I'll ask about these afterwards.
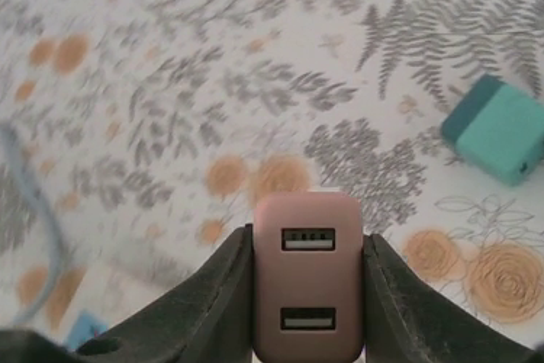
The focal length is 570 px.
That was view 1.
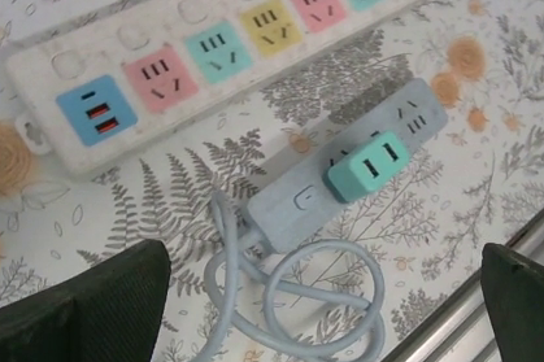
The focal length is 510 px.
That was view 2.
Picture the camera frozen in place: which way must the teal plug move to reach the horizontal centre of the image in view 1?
left
